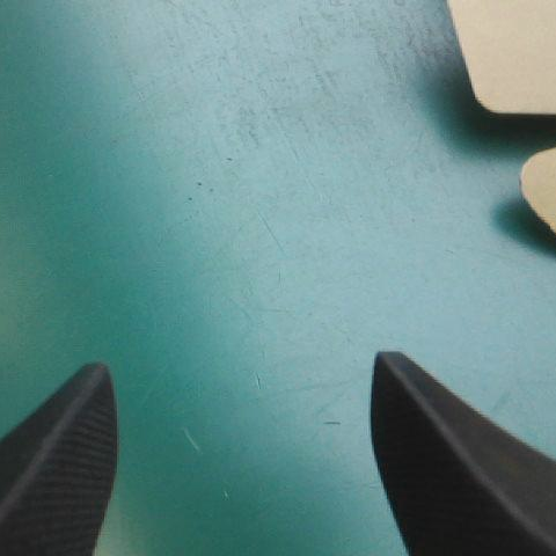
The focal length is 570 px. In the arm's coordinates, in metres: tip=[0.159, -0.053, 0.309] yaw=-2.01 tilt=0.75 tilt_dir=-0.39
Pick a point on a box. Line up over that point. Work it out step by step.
Box: pixel (547, 52)
Spot straight below the gripper: (263, 454)
Offset right in the picture ≈ 0.219 m
Offset up in the picture ≈ 0.270 m
Picture right, in the arm's axes = (cos(yaw), sin(yaw)) = (cos(-2.01), sin(-2.01)) = (-0.425, -0.905)
Picture up, in the arm's axes = (-sin(yaw), cos(yaw)) = (0.905, -0.425)
Move = offset right × picture right + offset up × picture up = 0.219 × (-0.425, -0.905) + 0.270 × (0.905, -0.425) = (0.151, -0.313) m
Target = tip + move = (0.159, -0.053) + (0.151, -0.313) = (0.310, -0.366) m
Length of the move = √(0.151² + (-0.313)²) = 0.348 m
Already lined up (within 0.02 m)? 0.348 ≥ 0.02, so no
